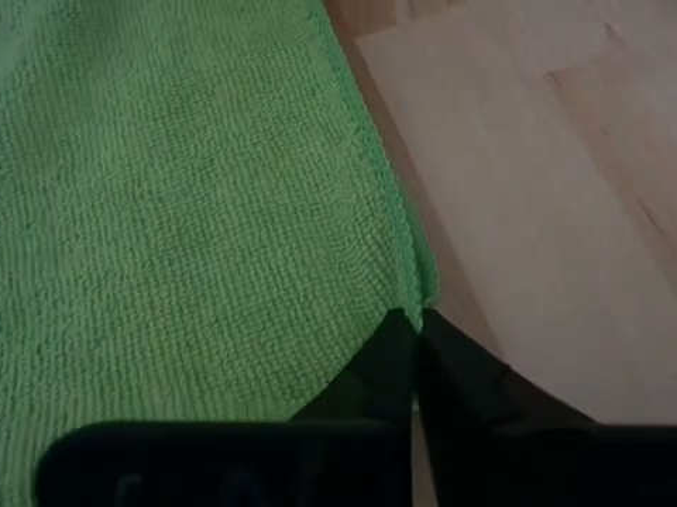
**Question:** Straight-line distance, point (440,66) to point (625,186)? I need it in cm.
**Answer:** 5.5 centimeters

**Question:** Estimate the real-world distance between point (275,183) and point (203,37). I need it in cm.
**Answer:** 5.3 centimeters

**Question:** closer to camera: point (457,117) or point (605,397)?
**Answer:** point (605,397)

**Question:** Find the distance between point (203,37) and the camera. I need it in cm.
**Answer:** 13.7 centimeters

